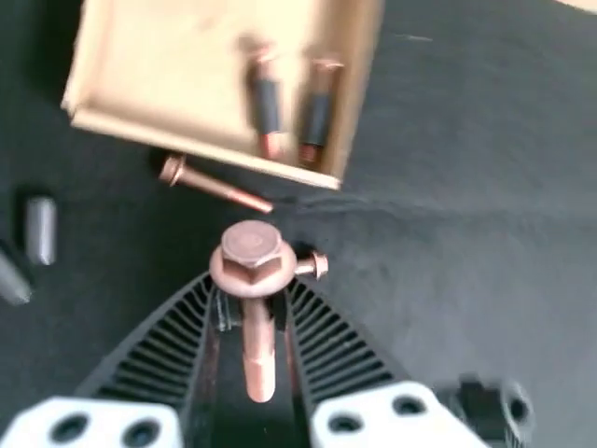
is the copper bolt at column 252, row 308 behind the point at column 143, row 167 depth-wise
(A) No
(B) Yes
A
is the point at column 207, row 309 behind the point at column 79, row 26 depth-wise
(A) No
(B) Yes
A
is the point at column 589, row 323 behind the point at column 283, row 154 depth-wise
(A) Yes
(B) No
A
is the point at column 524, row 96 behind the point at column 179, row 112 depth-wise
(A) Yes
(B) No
A
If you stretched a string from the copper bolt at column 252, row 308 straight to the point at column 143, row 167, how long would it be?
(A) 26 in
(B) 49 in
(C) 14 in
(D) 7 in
D
